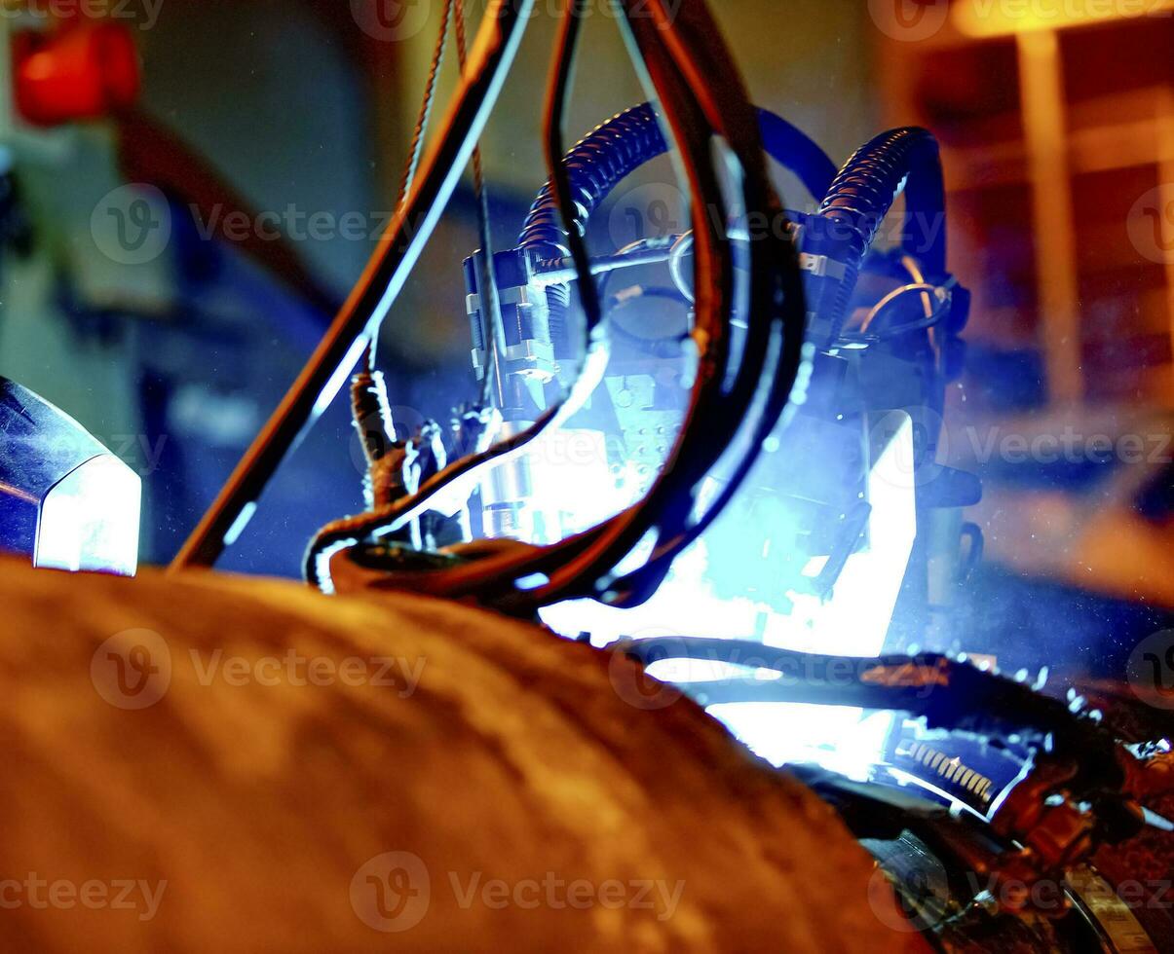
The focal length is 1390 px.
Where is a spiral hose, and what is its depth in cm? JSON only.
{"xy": [623, 162], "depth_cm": 105.2}
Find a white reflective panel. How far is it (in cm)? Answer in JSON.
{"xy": [92, 520], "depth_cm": 101.0}
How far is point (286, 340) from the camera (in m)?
1.386
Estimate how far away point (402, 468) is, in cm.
74.6
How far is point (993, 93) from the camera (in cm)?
113.1
